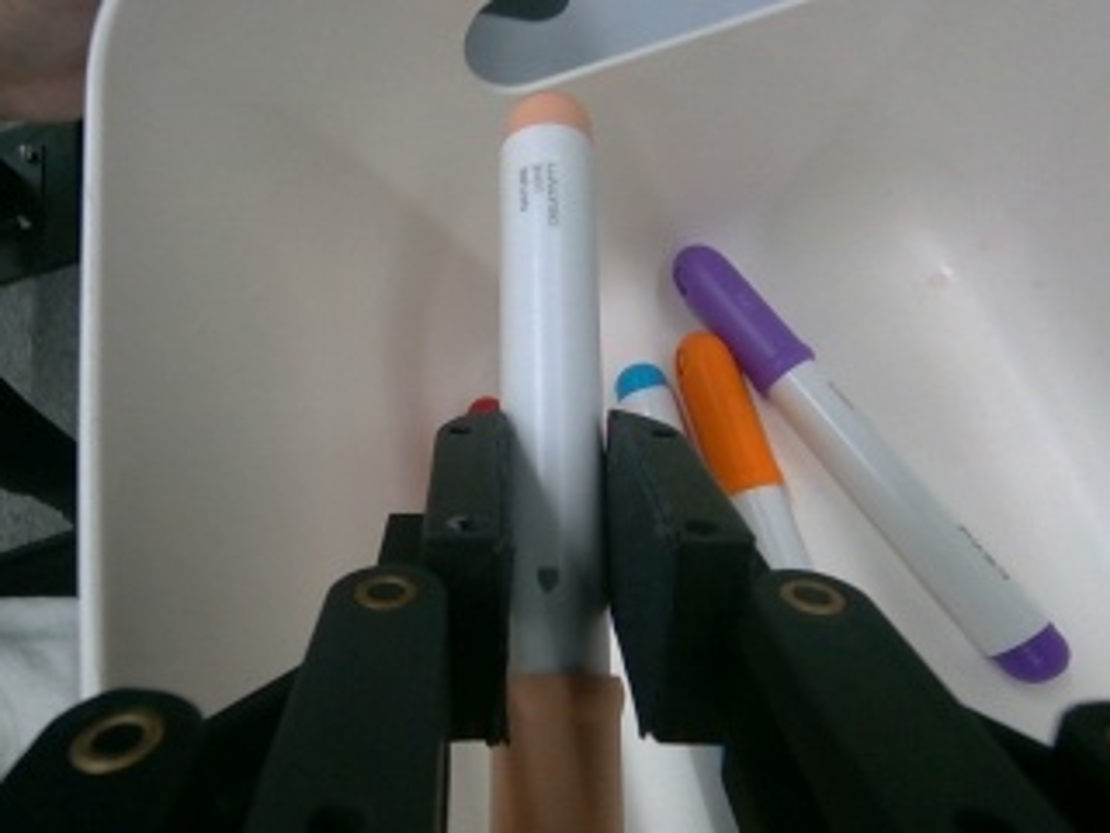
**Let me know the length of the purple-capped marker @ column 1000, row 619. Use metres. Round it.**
0.13 metres.

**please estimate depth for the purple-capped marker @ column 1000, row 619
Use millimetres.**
173 millimetres.

